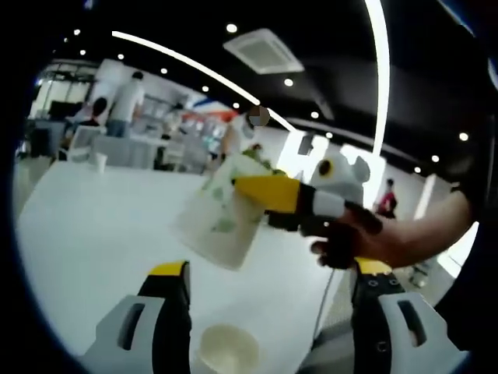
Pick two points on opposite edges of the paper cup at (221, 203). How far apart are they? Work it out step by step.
Real span ≈ 5.3 cm
Opposite edges: (199, 190), (258, 226)
Apparent span = √((258 − 199)² + (226 − 190)²) = 69 px
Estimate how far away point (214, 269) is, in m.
0.376
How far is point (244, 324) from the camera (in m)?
0.247
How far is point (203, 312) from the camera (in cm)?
24.0
